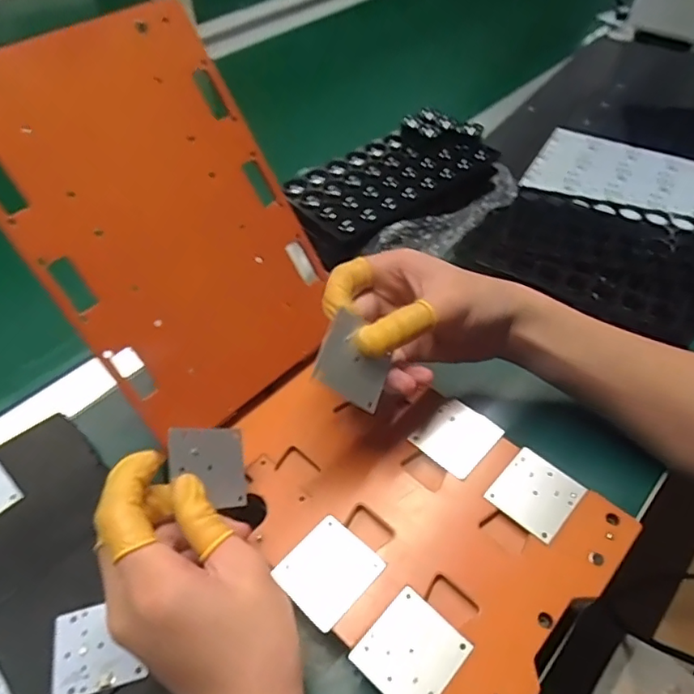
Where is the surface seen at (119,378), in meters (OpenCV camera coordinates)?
(-0.134, 0.019, 0.321)

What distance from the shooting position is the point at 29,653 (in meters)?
0.291

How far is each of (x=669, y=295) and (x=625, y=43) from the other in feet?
1.869

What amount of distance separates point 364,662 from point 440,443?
0.447 ft

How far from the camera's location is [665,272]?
46.0cm

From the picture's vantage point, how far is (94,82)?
311 millimetres

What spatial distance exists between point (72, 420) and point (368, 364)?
23.4 cm

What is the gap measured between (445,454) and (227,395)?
147 mm

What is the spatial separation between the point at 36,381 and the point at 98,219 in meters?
0.178

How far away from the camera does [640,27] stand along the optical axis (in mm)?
807

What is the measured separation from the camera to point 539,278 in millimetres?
473

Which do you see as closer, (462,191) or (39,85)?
(39,85)

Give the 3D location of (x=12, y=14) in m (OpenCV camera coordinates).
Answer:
(-0.598, -0.593, 0.994)

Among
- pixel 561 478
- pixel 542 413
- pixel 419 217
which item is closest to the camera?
pixel 561 478

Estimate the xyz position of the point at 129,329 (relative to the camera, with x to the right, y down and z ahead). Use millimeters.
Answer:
(-128, -10, 321)

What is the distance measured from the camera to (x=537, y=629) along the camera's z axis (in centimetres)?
27.9

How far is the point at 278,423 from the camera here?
364mm

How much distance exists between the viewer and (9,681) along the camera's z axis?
283 millimetres

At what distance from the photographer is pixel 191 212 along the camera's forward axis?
34.4cm

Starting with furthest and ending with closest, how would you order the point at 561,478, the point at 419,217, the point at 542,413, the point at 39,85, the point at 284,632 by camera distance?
the point at 419,217 > the point at 542,413 > the point at 561,478 > the point at 39,85 > the point at 284,632

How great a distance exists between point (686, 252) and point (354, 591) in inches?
16.07

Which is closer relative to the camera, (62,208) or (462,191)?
(62,208)

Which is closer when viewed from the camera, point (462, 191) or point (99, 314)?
point (99, 314)
